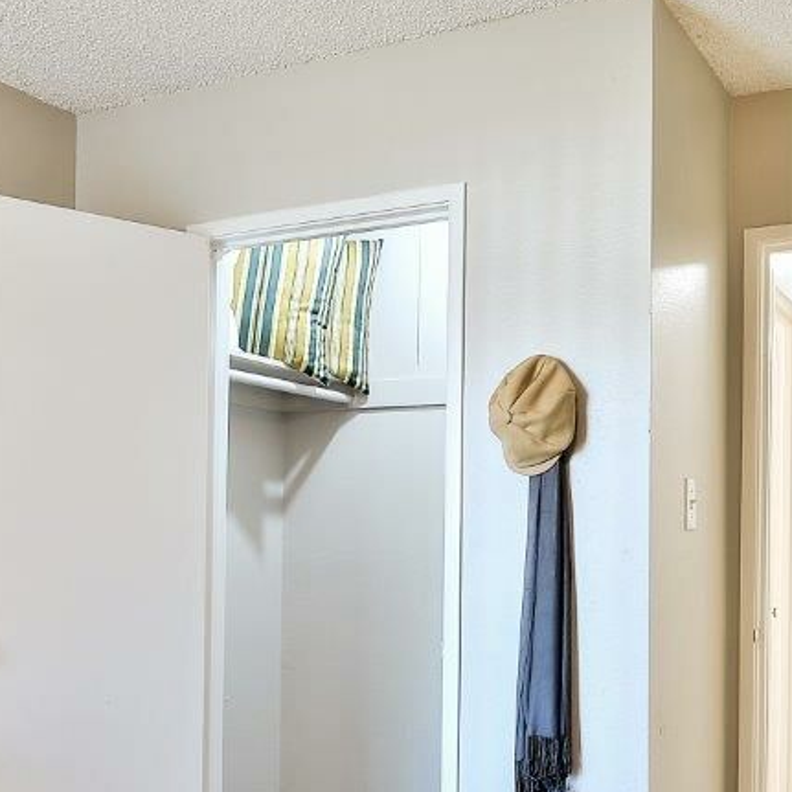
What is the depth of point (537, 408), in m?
2.688
